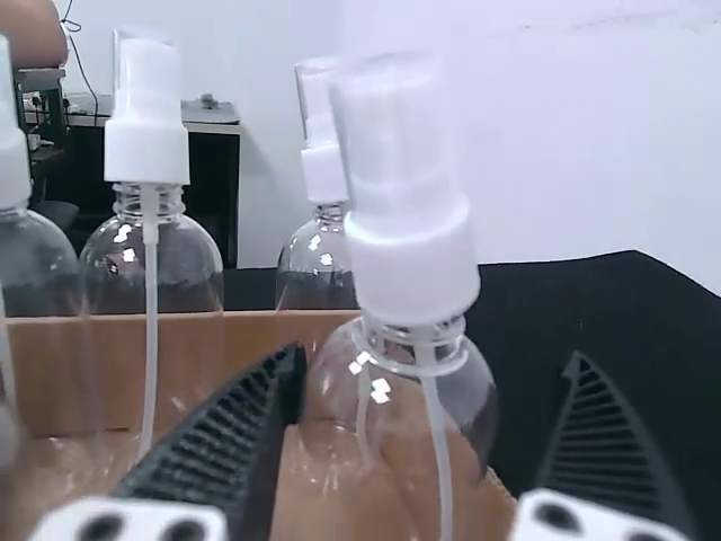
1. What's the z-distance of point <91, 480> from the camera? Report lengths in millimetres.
172mm
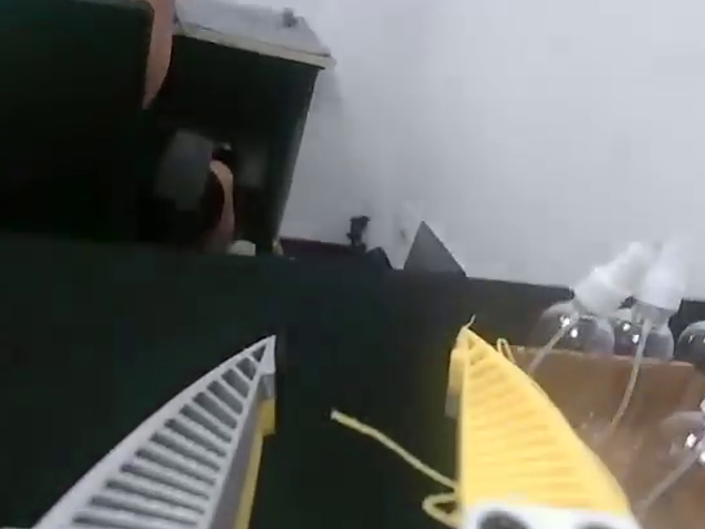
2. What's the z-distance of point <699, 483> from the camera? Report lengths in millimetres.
271mm
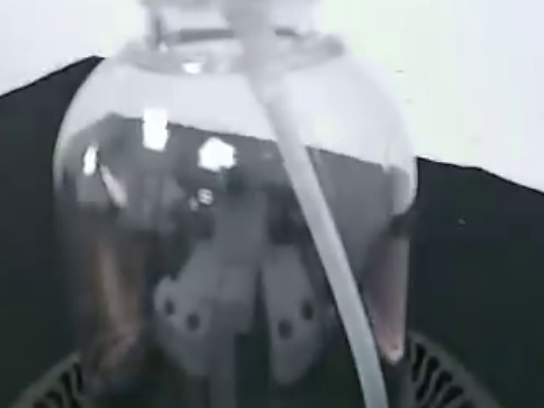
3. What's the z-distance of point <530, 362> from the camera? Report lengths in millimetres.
232mm
